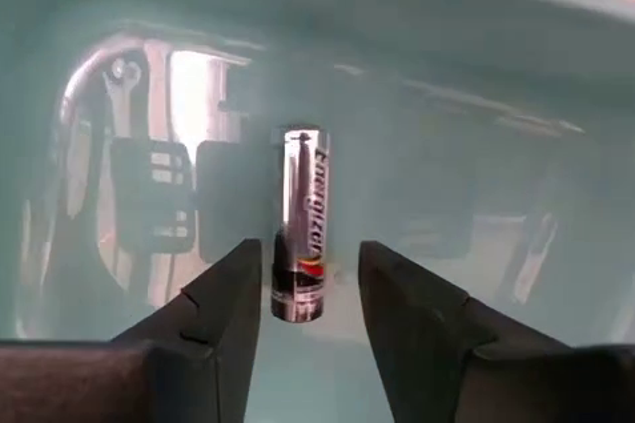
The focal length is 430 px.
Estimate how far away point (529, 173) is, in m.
0.115
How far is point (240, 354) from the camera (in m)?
0.076
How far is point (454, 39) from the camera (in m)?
0.107
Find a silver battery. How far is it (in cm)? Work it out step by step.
Position in the image: (298, 222)
Edges: (296, 322), (305, 128)
Apparent span = √((305 − 296)² + (322 − 128)²) = 194 px
Actual span ≈ 5.1 cm
Distance from the camera = focal length × actual span / apparent span = 430 × 5.1 / 194 = 11.3 cm
